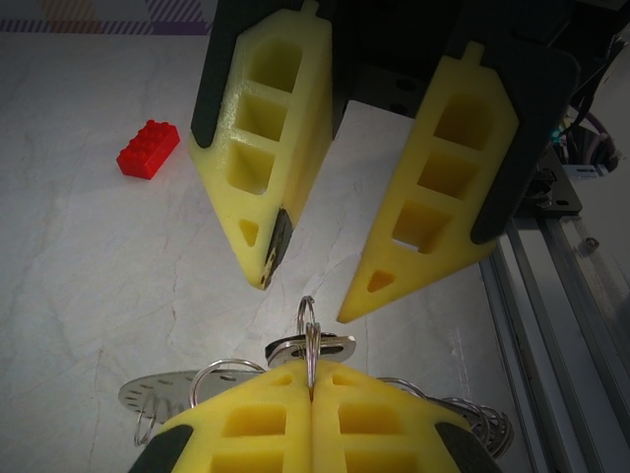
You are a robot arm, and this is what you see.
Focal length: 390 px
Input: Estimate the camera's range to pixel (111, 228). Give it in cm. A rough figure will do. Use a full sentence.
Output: Pixel (111, 228) sits 34 cm from the camera.
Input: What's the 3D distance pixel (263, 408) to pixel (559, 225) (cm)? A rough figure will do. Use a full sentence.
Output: The segment joining pixel (263, 408) and pixel (559, 225) has a length of 35 cm.
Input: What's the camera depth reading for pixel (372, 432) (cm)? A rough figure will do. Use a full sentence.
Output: The range from the camera to pixel (372, 432) is 7 cm.
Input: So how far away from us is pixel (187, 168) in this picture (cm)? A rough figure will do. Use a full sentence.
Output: From where the picture was taken, pixel (187, 168) is about 38 cm away.
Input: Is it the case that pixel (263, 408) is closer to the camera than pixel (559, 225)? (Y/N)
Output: Y
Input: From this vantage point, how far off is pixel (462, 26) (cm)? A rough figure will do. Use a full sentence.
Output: Seen from the camera, pixel (462, 26) lies at a depth of 8 cm.
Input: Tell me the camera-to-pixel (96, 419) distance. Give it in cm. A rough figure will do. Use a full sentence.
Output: Measured from the camera, pixel (96, 419) is 24 cm away.
